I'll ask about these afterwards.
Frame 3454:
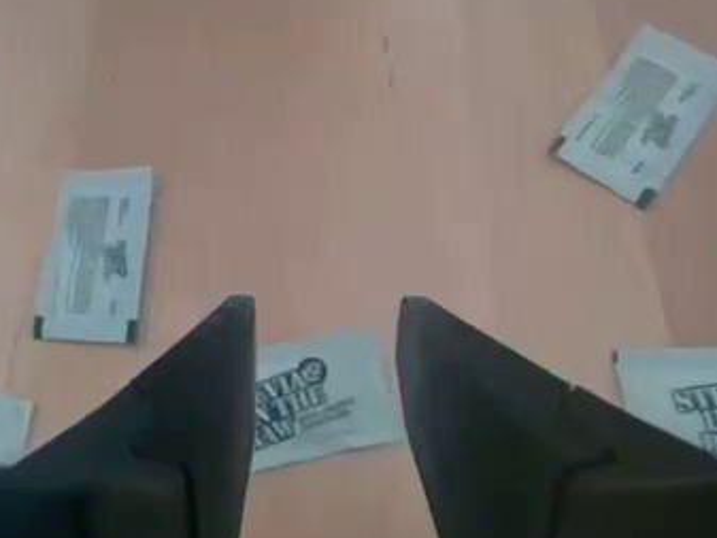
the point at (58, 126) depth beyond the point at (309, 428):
34 mm
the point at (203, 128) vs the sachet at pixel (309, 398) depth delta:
32 mm
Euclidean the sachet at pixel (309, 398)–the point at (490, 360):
126 mm
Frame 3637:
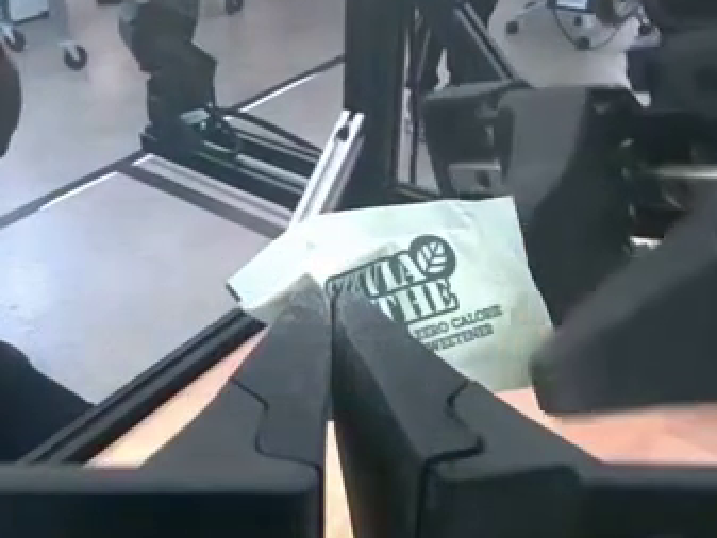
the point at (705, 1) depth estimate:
178 mm
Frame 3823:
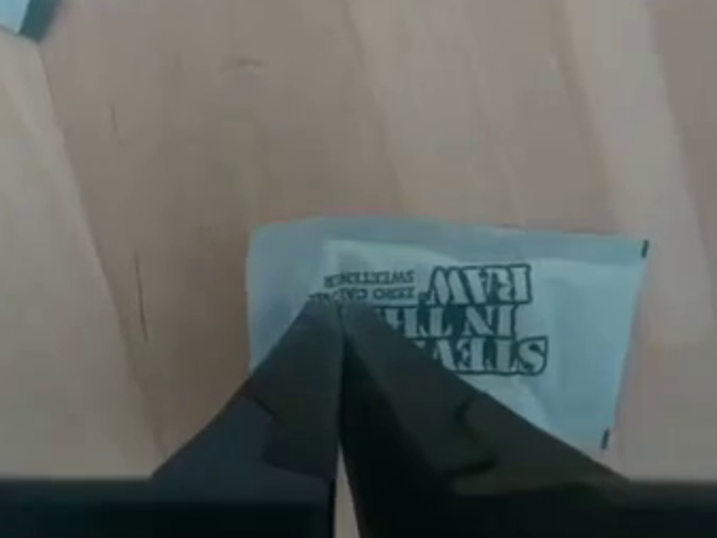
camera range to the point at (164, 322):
92 mm
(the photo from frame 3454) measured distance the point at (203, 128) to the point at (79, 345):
86 mm
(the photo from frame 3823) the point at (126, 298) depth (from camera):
91 mm
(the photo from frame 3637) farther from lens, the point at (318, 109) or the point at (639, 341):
The point at (318, 109)
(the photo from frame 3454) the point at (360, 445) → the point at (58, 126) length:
154 mm
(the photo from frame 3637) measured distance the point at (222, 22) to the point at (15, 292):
2964 mm
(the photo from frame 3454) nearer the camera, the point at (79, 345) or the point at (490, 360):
The point at (490, 360)
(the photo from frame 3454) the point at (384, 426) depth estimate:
206 mm
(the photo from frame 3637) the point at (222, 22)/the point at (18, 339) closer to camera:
The point at (18, 339)
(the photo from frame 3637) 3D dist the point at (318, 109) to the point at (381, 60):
2782 mm
